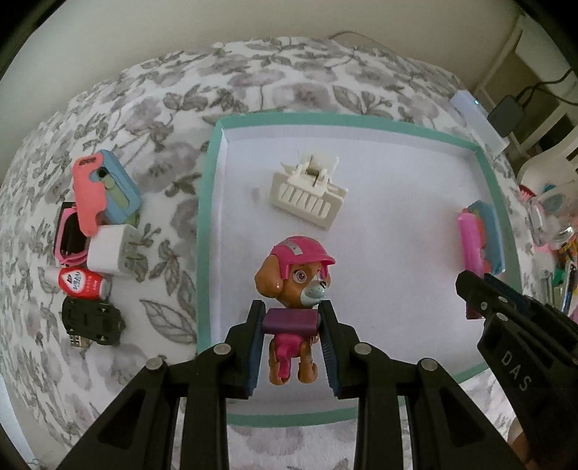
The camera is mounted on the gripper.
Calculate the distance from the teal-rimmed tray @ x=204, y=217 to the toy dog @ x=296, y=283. 8.1 cm.
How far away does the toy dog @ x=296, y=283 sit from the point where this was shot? 11.3 cm.
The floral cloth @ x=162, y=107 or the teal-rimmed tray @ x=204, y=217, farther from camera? The floral cloth.
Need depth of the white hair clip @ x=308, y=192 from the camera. 13.0 cm.
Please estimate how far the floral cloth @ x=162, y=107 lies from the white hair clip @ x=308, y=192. 23.9 cm.
